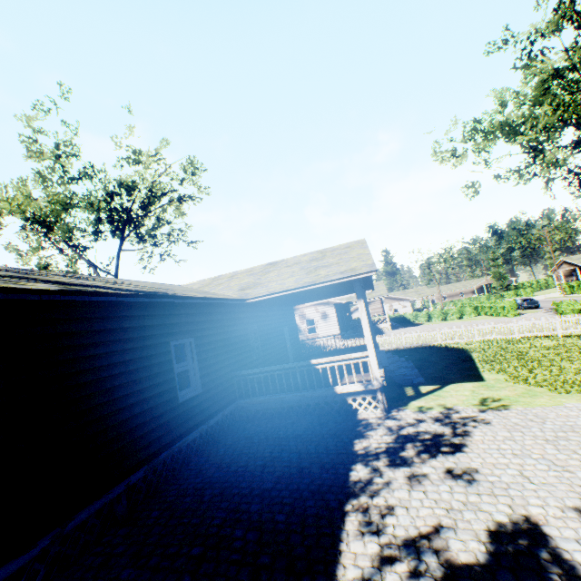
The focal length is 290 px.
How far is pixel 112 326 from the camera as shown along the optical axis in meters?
6.10

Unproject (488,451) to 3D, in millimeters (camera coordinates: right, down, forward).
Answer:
(4177, 3393, 6117)

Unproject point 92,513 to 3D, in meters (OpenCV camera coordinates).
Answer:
(-3.30, 3.71, 4.84)

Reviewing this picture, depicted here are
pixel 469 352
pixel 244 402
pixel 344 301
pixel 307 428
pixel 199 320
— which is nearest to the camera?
pixel 307 428

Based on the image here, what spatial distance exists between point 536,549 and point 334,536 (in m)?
2.57

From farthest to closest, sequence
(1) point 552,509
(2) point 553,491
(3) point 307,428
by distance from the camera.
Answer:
1. (3) point 307,428
2. (2) point 553,491
3. (1) point 552,509

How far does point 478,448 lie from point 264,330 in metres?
9.72

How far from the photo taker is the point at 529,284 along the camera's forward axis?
76.4 metres

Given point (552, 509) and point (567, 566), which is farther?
point (552, 509)

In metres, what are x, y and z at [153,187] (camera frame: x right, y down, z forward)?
(-12.62, -9.52, 26.84)

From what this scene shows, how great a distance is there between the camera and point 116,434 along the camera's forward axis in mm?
5676

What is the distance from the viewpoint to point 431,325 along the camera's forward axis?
36688 millimetres

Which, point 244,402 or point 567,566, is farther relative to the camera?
point 244,402

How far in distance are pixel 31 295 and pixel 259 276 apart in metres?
9.35

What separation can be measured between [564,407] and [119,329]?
453 inches

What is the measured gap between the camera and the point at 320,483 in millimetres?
5645

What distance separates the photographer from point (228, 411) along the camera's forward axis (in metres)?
9.43

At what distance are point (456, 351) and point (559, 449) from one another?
1251 centimetres

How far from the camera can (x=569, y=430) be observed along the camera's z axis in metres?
6.62

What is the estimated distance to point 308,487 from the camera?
5539 mm

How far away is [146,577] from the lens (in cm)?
396

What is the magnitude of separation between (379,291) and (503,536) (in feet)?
113

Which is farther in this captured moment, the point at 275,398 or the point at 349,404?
the point at 349,404
